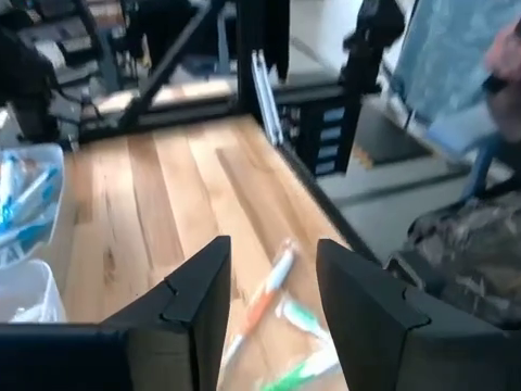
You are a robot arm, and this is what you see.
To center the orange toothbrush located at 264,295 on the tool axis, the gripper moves 0.4 in right and 6.4 in down.
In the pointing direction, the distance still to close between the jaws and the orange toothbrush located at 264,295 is 8.2 in.
